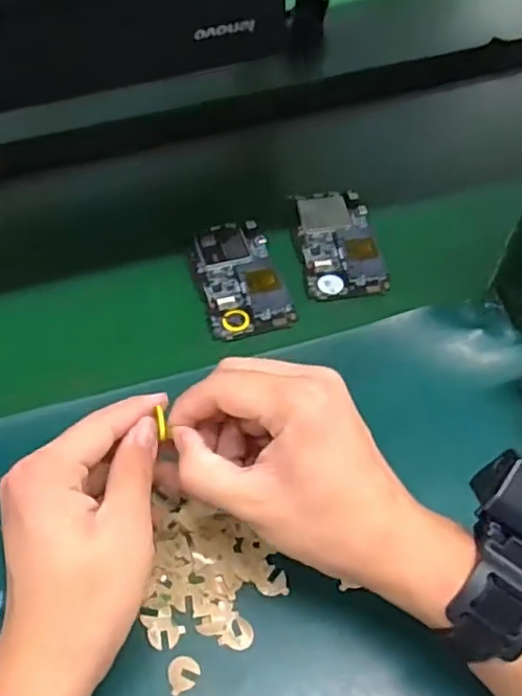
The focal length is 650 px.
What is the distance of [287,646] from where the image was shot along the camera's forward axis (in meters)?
0.35

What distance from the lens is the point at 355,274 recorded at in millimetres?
534

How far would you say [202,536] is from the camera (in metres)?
0.39

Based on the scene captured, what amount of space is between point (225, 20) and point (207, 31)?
0.02 metres

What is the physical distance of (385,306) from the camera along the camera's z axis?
0.51 m

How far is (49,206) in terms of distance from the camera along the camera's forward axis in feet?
2.26

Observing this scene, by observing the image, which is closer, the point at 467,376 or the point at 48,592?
the point at 48,592

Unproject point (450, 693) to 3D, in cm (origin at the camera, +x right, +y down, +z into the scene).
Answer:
(10.1, 18.6, 34.5)

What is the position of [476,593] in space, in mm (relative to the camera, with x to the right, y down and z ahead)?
(95, 109, 288)

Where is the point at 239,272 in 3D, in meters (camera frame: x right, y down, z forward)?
(-0.019, -0.060, 0.534)

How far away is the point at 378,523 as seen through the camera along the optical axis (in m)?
0.30

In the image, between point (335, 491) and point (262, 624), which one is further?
point (262, 624)

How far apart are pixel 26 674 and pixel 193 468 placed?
117 mm

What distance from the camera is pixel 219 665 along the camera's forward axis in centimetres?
34.5

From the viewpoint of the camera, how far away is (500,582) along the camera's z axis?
29.6 cm

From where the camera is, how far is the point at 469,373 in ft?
1.53

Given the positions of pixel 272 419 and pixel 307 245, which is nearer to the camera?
pixel 272 419

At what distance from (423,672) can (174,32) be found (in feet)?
1.76

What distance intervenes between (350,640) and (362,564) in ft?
0.29

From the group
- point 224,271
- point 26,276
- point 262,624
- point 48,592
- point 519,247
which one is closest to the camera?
point 48,592

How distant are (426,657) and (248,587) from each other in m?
0.10

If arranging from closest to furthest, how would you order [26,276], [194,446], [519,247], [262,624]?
[194,446], [262,624], [519,247], [26,276]

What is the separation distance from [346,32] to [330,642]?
0.97 m
